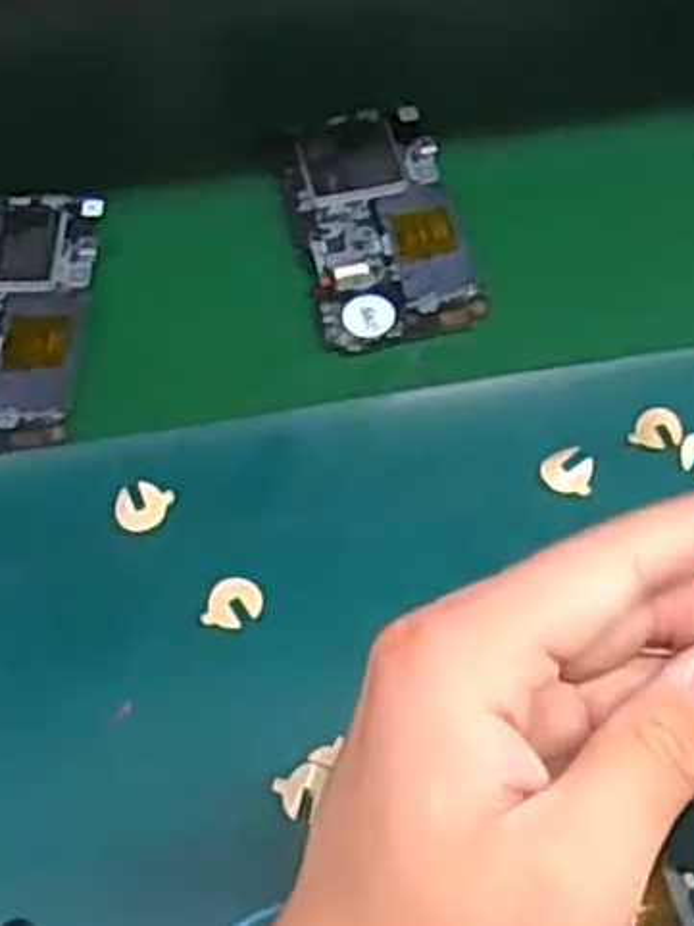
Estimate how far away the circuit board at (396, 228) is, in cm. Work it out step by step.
Edges: (346, 114), (409, 341)
True size: about 9.7 cm
Size in pixels = sqrt((409 - 346)^2 + (341 - 114)^2) = 236 px
Focal length: about 1200 px
Distance = focal length * true size / size in pixels = 1200 * 9.7 / 236 = 49.3 cm
